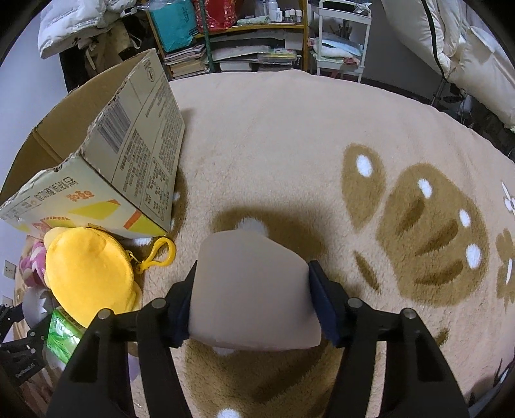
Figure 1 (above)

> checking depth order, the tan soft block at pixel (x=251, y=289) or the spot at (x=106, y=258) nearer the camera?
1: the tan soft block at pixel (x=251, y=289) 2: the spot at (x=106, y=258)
1: the tan soft block at pixel (x=251, y=289)
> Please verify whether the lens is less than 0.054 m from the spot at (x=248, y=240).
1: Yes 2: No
2: No
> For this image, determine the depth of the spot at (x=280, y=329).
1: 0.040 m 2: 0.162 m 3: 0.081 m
3: 0.081 m
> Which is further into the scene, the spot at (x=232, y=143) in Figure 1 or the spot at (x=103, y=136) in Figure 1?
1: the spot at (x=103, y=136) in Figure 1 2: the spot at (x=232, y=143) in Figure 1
2: the spot at (x=232, y=143) in Figure 1
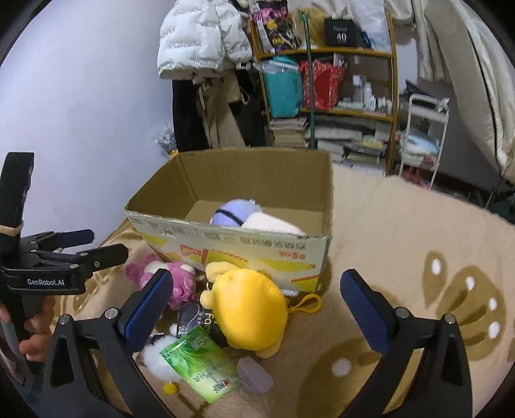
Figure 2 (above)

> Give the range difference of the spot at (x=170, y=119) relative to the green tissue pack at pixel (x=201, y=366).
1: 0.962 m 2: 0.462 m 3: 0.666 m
1: 0.962 m
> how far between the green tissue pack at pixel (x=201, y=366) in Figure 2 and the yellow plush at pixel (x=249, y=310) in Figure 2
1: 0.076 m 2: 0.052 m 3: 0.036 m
1: 0.076 m
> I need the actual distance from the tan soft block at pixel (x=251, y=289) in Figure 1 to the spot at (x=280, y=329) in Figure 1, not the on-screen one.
0.024 m
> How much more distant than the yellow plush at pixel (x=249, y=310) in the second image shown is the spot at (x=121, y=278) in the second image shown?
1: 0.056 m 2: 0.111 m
2: 0.111 m
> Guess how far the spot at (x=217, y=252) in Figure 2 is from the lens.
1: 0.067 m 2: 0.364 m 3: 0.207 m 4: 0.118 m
3: 0.207 m
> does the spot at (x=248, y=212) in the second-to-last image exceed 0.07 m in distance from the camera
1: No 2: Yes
2: Yes
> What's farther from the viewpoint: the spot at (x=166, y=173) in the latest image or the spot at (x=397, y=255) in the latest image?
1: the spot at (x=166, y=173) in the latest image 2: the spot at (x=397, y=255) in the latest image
1: the spot at (x=166, y=173) in the latest image
